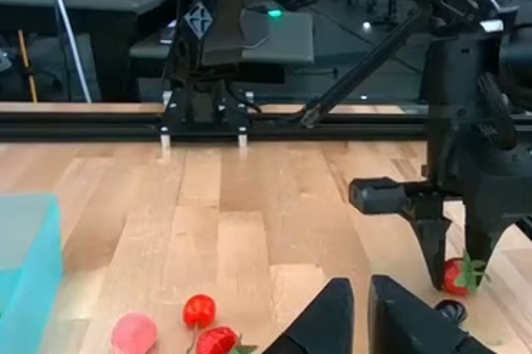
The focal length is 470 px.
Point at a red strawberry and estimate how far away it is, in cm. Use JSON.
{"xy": [217, 341], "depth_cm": 30.5}
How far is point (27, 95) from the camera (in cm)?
217.0
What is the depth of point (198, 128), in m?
0.667
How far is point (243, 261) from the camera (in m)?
0.430
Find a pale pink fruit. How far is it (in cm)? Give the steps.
Location: (134, 336)
Opposite edges: (117, 326), (149, 349)
Size in the image = √((149 − 117)² + (349 − 326)²) = 39 px
Real size ≈ 2.7 cm
Depth = focal length × real size ÷ size in the image = 470 × 2.7 ÷ 39 = 32.5 cm
